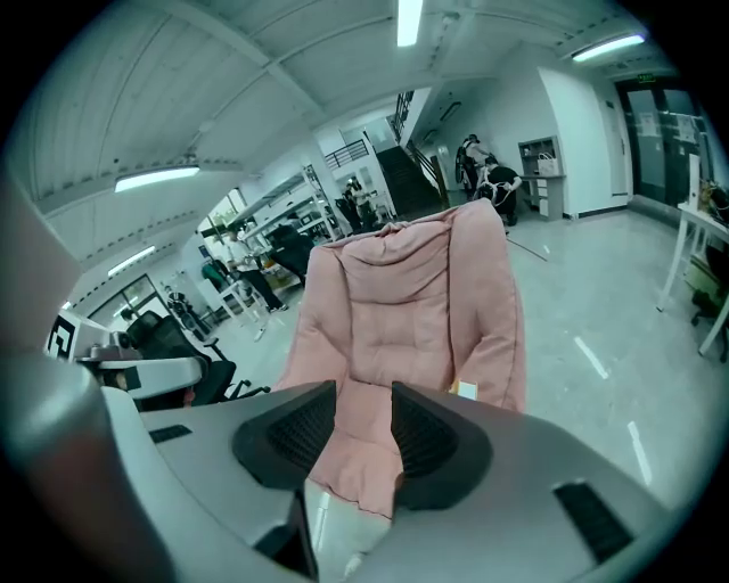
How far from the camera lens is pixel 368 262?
542 mm

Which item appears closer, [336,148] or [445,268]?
[445,268]

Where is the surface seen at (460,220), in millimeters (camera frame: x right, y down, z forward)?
(242, -193, 379)

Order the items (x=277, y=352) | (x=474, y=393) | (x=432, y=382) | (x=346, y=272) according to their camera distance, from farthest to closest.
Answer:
(x=277, y=352) → (x=346, y=272) → (x=432, y=382) → (x=474, y=393)

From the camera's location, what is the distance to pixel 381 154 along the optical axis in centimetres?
416.1

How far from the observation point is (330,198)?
104.66 inches

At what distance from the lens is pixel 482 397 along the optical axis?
0.240 m

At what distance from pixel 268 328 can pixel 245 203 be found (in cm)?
359.7

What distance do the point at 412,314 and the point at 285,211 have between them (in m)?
2.863

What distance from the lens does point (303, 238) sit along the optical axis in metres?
1.292

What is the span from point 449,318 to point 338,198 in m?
2.910

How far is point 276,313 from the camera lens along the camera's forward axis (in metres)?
2.681

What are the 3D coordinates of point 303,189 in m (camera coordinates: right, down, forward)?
(-1.072, -1.882, 2.626)

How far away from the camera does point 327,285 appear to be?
23.45 inches

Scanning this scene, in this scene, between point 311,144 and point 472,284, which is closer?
point 472,284

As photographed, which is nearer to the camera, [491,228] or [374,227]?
[491,228]

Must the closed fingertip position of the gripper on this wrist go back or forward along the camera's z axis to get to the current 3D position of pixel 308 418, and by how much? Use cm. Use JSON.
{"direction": "back", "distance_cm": 2.5}

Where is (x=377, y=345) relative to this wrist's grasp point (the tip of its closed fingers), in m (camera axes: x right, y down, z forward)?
(0.050, 0.112, 0.460)

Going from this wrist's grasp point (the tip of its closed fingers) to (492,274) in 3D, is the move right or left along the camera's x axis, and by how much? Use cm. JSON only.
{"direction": "right", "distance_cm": 25.8}

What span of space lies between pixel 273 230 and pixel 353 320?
1101mm

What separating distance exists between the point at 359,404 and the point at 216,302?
5302 mm

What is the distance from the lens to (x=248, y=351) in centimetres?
196.5

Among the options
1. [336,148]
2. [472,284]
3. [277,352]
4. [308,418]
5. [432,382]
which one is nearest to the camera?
[308,418]

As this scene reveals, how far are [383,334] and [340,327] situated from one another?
15.4cm

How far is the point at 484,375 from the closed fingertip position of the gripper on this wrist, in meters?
0.284

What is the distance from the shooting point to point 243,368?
168.6 centimetres

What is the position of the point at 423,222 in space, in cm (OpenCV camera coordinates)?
(16.9, -21.5, 45.9)
